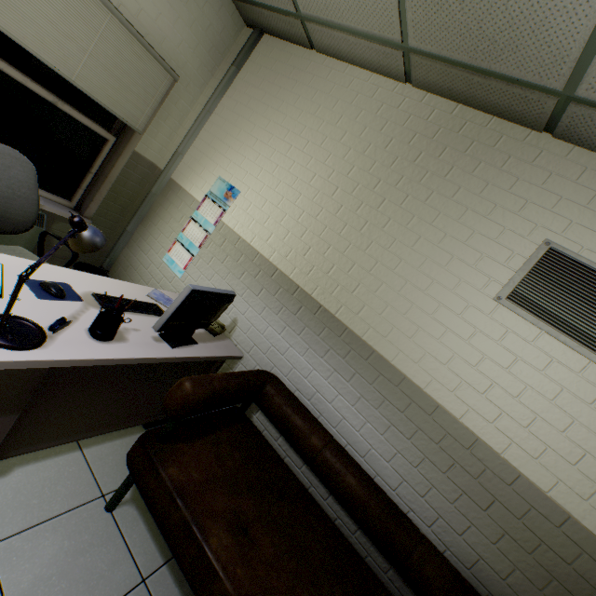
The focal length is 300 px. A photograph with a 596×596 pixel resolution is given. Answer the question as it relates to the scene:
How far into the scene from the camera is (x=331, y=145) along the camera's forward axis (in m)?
2.43

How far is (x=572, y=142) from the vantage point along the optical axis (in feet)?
5.74

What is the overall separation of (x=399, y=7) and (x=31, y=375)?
271cm

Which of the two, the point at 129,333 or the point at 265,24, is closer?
the point at 129,333

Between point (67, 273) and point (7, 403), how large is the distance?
816 millimetres

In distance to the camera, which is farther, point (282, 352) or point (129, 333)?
point (282, 352)

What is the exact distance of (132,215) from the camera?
332 cm

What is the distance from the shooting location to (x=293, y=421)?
6.67 feet

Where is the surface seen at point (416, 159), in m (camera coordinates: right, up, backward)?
(0.85, 0.99, -2.13)

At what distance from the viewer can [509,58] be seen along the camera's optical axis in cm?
157

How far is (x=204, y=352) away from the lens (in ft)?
6.73

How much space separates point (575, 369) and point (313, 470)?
63.3 inches

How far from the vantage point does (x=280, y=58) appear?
2805mm

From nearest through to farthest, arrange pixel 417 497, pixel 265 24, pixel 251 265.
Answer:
pixel 417 497 < pixel 251 265 < pixel 265 24

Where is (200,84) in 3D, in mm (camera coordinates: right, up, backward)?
(-1015, 2229, -3107)

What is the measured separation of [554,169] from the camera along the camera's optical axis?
1780 millimetres

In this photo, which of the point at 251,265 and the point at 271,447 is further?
the point at 251,265

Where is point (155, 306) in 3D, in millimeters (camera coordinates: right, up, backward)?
(-1002, -62, -2102)

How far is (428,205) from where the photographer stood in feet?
6.70

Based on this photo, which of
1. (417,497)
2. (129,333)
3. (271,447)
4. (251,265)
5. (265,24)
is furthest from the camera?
(265,24)

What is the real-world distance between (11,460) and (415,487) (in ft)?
7.48

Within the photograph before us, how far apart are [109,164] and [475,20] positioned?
3187mm

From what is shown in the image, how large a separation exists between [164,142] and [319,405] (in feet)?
10.2
